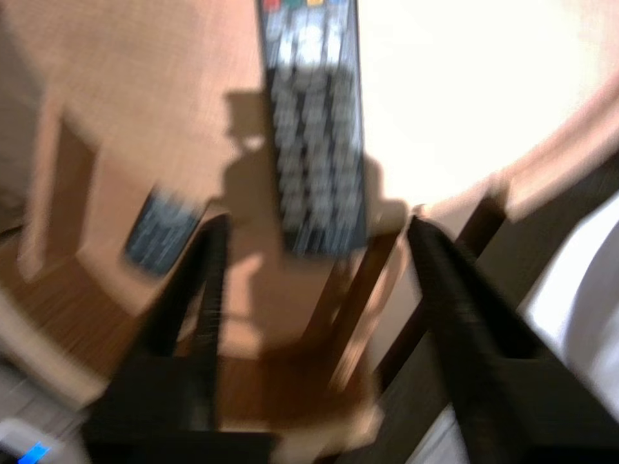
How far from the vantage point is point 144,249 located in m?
0.37

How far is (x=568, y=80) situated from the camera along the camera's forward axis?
224 millimetres

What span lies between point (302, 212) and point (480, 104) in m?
0.11

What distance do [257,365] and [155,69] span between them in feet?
0.95

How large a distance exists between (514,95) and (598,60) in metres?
0.04

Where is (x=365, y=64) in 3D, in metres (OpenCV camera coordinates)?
(0.029, -0.090, 0.226)

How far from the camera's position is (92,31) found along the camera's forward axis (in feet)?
0.73

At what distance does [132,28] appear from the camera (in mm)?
221

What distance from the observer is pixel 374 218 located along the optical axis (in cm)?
25.1

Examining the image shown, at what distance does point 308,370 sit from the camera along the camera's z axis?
0.39m

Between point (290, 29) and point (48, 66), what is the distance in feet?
0.47

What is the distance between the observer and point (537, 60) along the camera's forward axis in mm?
222

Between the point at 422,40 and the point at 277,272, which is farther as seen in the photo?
the point at 277,272

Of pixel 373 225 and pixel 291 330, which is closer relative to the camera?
pixel 373 225

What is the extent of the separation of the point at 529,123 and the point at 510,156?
0.062 feet

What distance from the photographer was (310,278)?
0.40 m

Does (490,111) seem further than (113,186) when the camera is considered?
No

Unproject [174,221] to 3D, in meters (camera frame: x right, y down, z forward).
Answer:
(-0.120, -0.009, 0.357)

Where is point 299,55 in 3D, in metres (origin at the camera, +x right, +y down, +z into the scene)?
(-0.006, -0.092, 0.216)

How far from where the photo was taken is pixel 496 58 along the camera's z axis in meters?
0.22

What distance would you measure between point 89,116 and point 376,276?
235mm
